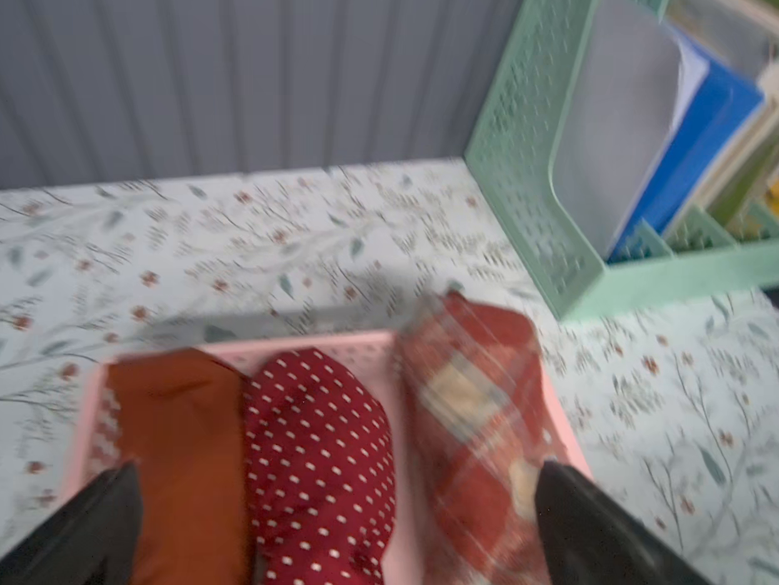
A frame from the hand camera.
Distance the end effector must still advance to draw level with the cloth at pixel (318,431)?
Answer:
0.151 metres
For alignment with the cloth at pixel (318,431), what lateral step should the arm take?
Answer:
Left: 0.010 metres
Looking at this frame, should the TCP go left to align with the pink basket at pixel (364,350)? Answer yes or no.
Answer:
No
